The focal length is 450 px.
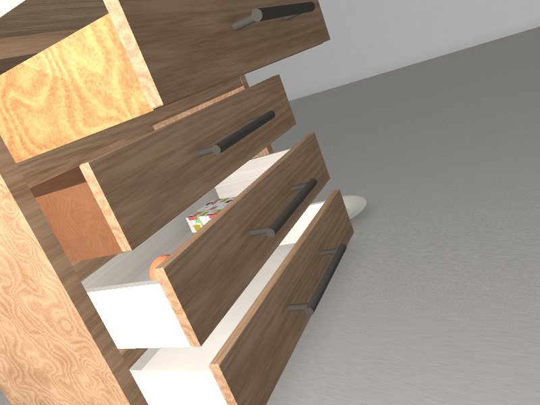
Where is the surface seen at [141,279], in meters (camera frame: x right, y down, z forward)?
(-0.181, 0.108, 0.632)

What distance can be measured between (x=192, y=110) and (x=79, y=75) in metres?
0.489

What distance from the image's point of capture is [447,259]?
2.079 ft

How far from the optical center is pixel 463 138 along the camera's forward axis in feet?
3.674

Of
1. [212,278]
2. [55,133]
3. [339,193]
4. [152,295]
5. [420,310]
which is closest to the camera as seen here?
[55,133]

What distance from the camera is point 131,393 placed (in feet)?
1.495

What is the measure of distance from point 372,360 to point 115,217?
0.316 metres

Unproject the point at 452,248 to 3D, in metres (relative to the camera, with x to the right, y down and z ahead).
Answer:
(0.267, 0.067, 0.657)

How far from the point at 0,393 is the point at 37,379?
322 mm

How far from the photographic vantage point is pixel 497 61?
194.5 cm

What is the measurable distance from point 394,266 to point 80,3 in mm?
520

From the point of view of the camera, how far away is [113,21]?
0.306 meters

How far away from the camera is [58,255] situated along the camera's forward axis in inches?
16.27

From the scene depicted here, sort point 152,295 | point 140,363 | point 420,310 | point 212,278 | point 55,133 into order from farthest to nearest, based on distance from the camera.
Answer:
1. point 140,363
2. point 420,310
3. point 212,278
4. point 152,295
5. point 55,133

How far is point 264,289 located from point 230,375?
0.118m

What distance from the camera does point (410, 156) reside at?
113.4cm

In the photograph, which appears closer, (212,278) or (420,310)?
(212,278)

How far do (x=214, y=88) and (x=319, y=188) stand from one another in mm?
225

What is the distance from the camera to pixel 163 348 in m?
0.647

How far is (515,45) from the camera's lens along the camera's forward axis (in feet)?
7.070

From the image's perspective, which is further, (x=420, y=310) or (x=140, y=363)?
(x=140, y=363)

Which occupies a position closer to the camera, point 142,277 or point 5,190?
point 5,190

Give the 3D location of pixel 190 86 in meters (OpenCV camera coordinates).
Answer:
(-0.062, -0.090, 0.349)
